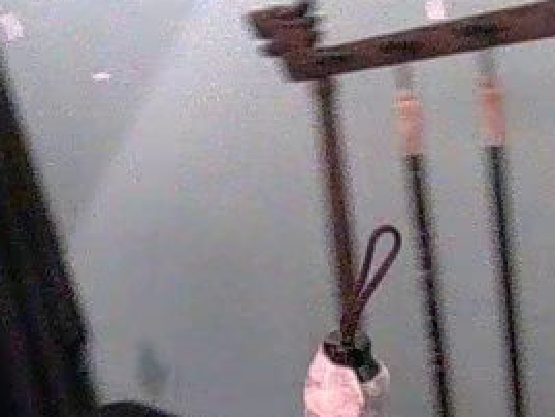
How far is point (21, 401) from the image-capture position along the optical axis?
102.5 cm

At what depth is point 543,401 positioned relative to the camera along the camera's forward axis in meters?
0.507

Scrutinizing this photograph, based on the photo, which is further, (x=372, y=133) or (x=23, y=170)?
(x=23, y=170)

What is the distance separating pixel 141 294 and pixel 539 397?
0.510 meters

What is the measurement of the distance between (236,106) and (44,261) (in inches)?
17.58

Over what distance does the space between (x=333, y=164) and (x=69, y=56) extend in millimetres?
556

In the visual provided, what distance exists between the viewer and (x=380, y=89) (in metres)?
0.565

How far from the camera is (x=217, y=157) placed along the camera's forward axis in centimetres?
73.2

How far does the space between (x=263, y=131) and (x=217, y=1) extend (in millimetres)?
111

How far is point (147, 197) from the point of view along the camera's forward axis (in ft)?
2.761

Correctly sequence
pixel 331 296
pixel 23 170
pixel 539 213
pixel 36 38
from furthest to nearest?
pixel 23 170
pixel 36 38
pixel 331 296
pixel 539 213

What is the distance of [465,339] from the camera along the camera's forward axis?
1.801ft

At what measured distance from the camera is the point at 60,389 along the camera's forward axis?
1.037 m

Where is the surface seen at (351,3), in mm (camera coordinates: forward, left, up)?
(569, -51, 137)

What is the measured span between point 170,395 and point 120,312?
0.117 m

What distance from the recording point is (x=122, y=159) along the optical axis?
86.4 cm

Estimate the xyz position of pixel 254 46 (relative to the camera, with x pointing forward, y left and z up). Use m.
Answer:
(0.662, 0.017, 0.125)

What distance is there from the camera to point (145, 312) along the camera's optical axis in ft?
2.974

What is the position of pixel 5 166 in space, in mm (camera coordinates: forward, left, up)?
(1017, 332, 49)

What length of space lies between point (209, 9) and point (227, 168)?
132 millimetres

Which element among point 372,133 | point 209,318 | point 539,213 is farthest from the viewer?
point 209,318

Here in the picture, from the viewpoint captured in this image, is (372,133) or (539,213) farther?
(372,133)

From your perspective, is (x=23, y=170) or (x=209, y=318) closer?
(x=209, y=318)
